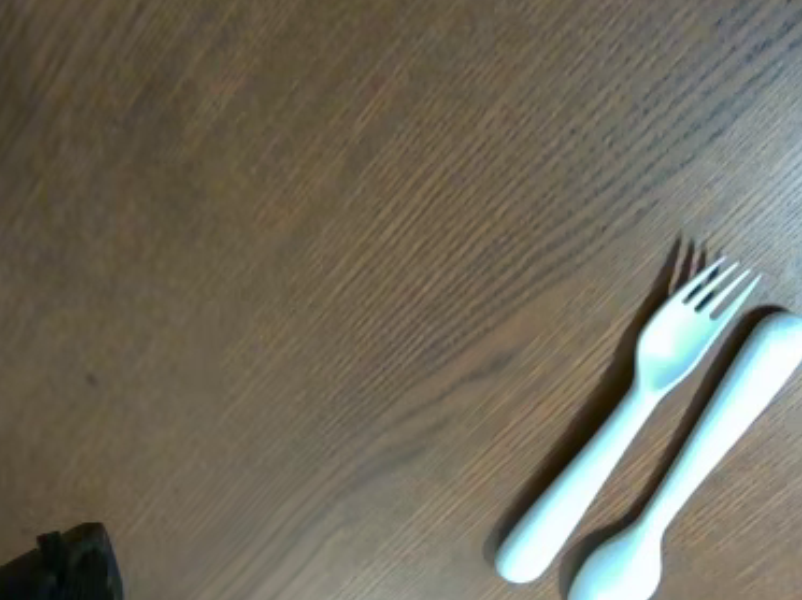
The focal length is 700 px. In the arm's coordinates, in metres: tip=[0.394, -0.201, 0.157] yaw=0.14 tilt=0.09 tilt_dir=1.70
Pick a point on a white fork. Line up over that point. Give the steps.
White fork: at (682, 330)
Where the gripper would land: (456, 254)
Offset right in the picture ≈ 0.082 m
Offset up in the picture ≈ -0.027 m
Picture right, in the arm's axes = (cos(yaw), sin(yaw)) = (cos(0.14), sin(0.14)) = (0.990, 0.140)
Picture up, in the arm's axes = (-sin(yaw), cos(yaw)) = (-0.140, 0.990)
Move = offset right · picture right + offset up · picture up = 0.082 · (0.990, 0.140) + (-0.027) · (-0.140, 0.990) = (0.085, -0.015) m
Goal = tip + move = (0.394, -0.201) + (0.085, -0.015) = (0.479, -0.216) m
Distance to move = √(0.085² + (-0.015)²) = 0.086 m
Lined up to begin with (within 0.02 m)? 0.086 ≥ 0.02, so no
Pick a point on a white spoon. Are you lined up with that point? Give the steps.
White spoon: at (620, 570)
Where the gripper would land: (456, 254)
Offset right in the picture ≈ 0.069 m
Offset up in the picture ≈ -0.135 m
Picture right, in the arm's axes = (cos(yaw), sin(yaw)) = (cos(0.14), sin(0.14)) = (0.990, 0.140)
Picture up, in the arm's axes = (-sin(yaw), cos(yaw)) = (-0.140, 0.990)
Move = offset right · picture right + offset up · picture up = 0.069 · (0.990, 0.140) + (-0.135) · (-0.140, 0.990) = (0.087, -0.124) m
Goal = tip + move = (0.394, -0.201) + (0.087, -0.124) = (0.481, -0.325) m
Distance to move = √(0.087² + (-0.124)²) = 0.151 m
Lined up (within 0.02 m)? 0.151 ≥ 0.02, so no
